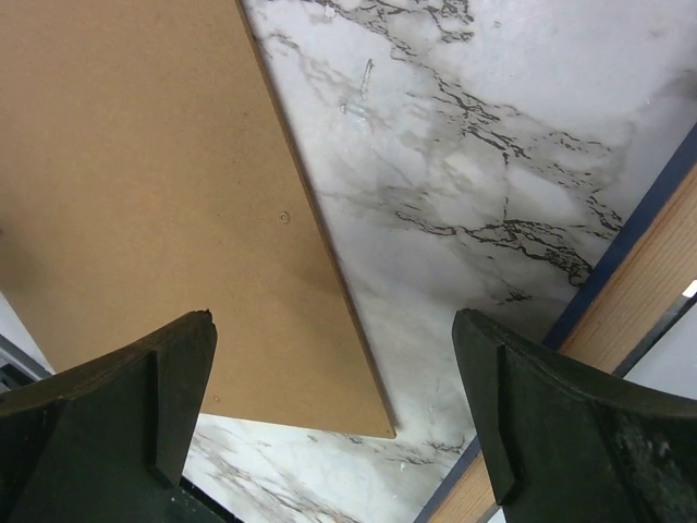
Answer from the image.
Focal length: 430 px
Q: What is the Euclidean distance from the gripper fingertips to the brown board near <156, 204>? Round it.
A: 11 centimetres
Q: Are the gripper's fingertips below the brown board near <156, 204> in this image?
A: yes
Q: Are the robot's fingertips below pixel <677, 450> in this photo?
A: no
